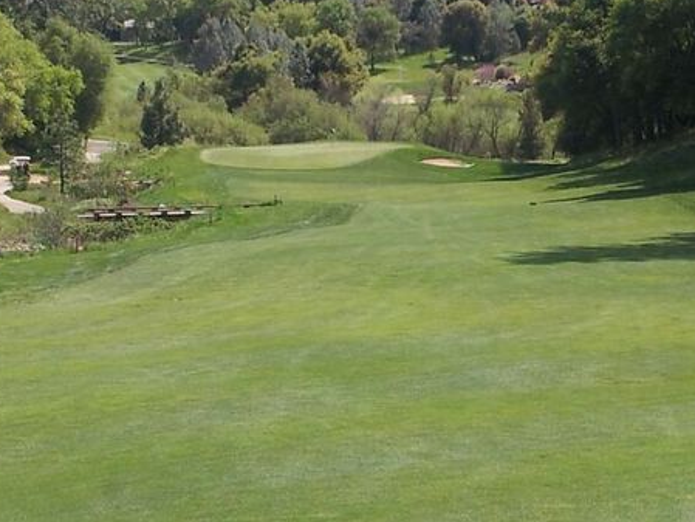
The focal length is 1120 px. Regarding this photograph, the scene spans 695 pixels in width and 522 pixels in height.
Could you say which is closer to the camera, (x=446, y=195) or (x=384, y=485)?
(x=384, y=485)

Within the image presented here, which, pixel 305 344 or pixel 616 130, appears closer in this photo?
pixel 305 344

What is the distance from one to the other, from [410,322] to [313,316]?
199cm

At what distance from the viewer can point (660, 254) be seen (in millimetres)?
24723

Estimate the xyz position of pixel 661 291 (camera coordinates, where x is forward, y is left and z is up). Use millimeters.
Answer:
(19286, -5372, -526)

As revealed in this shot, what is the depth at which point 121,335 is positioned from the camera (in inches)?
715

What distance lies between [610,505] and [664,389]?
4.38 m

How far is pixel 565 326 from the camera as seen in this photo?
1664cm

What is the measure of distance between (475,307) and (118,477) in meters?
10.3

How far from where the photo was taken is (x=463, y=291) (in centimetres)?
2099

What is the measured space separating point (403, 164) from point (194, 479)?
62825 millimetres

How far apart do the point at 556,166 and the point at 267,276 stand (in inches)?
1923

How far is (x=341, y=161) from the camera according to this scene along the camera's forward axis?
71844mm

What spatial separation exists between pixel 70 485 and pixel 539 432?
14.1 ft

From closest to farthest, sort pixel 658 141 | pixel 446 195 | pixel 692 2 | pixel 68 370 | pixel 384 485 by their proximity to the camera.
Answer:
pixel 384 485, pixel 68 370, pixel 692 2, pixel 446 195, pixel 658 141

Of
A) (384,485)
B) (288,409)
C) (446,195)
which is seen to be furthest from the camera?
(446,195)

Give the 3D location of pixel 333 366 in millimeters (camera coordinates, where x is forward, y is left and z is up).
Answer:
(14525, 181, -1360)

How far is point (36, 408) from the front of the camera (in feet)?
42.2

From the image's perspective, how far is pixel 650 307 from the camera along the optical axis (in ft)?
58.5

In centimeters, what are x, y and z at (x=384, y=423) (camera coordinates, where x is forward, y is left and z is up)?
(1132, -37, -163)

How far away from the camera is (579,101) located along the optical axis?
67299mm

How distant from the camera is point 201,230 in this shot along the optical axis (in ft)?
128
